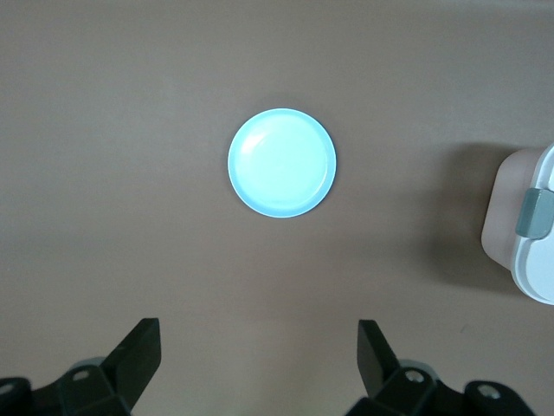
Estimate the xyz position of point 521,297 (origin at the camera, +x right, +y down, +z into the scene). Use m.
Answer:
(0.441, 0.157, 0.606)

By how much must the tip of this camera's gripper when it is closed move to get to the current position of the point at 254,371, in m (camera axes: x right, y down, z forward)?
(-0.040, 0.252, 0.493)

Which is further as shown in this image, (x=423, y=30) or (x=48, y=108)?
(x=48, y=108)

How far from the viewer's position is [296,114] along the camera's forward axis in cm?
56.3

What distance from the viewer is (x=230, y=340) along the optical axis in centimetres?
64.9

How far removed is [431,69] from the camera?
55.6 centimetres

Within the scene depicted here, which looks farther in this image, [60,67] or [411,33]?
[60,67]

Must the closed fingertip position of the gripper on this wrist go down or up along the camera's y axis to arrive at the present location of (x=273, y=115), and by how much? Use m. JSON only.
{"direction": "up", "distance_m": 0.225}

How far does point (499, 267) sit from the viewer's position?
0.600 meters

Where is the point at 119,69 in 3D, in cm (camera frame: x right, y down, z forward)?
(-28.0, -24.8, 58.3)

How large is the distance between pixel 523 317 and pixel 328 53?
23.25 inches

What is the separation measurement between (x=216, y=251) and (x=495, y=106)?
0.546 meters

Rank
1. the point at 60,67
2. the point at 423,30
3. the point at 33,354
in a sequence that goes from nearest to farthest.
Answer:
the point at 423,30 → the point at 60,67 → the point at 33,354

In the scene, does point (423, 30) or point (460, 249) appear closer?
point (423, 30)

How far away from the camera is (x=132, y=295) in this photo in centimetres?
64.7

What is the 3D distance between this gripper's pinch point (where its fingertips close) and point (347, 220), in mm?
459

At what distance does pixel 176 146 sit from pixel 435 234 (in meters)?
0.490

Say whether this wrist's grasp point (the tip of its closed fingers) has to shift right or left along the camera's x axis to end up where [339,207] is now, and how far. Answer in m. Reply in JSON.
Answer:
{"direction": "right", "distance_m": 0.117}

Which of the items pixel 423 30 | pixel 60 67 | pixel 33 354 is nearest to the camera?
pixel 423 30

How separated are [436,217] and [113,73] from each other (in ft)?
2.045

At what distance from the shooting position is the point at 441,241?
1.964 feet

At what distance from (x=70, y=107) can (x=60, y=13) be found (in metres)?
0.155

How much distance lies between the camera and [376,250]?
1.993ft

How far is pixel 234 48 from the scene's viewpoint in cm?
56.7

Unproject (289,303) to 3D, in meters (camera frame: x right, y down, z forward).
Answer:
(0.018, 0.173, 0.632)

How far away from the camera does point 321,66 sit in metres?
0.565

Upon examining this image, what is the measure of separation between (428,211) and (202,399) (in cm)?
57.3
